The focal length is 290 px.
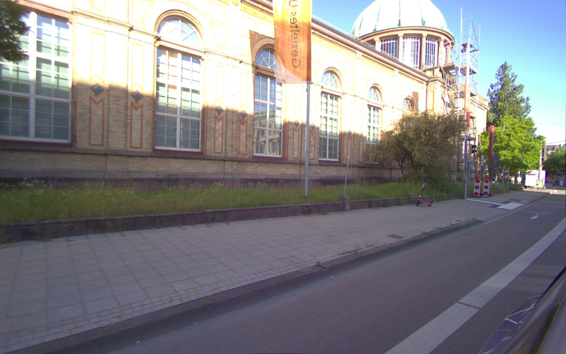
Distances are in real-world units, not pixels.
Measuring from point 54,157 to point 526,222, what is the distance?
1607 cm

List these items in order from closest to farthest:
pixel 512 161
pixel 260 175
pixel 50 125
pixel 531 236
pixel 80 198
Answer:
pixel 80 198 < pixel 531 236 < pixel 50 125 < pixel 260 175 < pixel 512 161

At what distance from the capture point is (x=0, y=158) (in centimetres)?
908

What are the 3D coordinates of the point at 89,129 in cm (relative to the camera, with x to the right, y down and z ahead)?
(-686, -152, 1056)

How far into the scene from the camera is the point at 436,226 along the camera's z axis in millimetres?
7960

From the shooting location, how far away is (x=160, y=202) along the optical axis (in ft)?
23.2

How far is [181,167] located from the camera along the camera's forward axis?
12662mm

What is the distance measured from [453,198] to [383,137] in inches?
202

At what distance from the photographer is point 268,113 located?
16.0 metres

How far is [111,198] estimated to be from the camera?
6.23 meters

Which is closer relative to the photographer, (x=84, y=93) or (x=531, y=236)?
(x=531, y=236)

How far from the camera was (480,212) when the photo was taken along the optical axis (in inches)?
468

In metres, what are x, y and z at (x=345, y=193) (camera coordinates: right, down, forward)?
(2.49, 0.72, 10.95)

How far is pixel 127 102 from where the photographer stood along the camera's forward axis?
37.1ft

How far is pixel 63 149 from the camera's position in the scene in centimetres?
1003

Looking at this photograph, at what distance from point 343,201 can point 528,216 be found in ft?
25.0

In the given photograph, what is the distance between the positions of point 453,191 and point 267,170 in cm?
1091

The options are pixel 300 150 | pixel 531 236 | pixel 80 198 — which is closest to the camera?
pixel 80 198

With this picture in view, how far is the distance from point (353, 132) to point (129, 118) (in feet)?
45.8

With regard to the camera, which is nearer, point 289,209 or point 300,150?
point 289,209

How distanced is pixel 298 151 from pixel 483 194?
12.3 metres

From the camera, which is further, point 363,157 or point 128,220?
point 363,157

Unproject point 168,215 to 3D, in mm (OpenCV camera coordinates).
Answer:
(-2508, 921, 6625)
